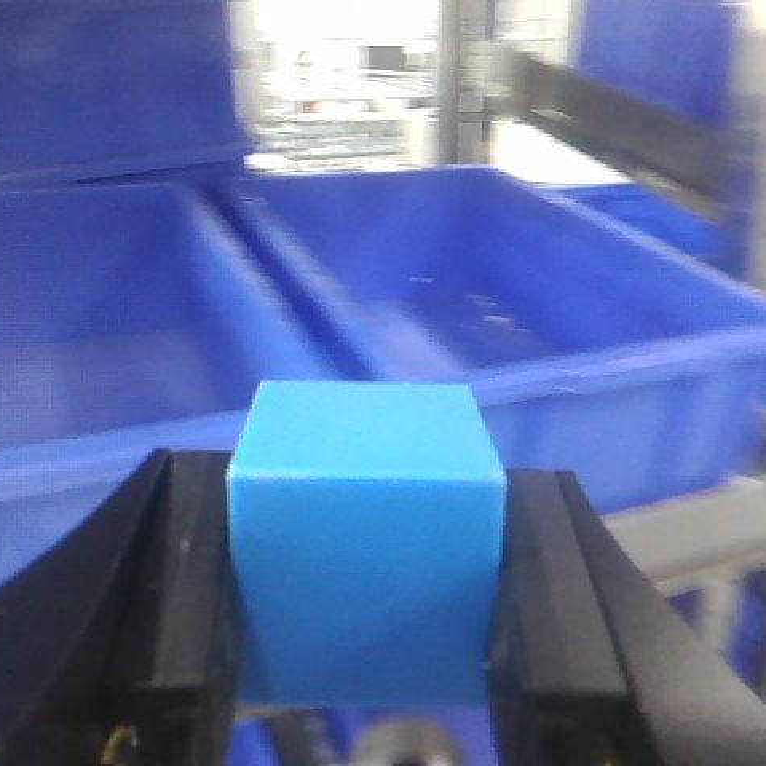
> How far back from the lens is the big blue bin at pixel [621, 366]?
From where the picture was taken, the big blue bin at pixel [621, 366] is about 54.2 cm away.
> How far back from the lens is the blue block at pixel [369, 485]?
From where the picture was taken, the blue block at pixel [369, 485] is about 9.6 cm away.
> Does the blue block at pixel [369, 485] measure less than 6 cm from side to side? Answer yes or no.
Yes
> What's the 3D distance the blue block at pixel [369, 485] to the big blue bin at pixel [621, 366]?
The vector from the blue block at pixel [369, 485] to the big blue bin at pixel [621, 366] has a length of 48.4 cm.
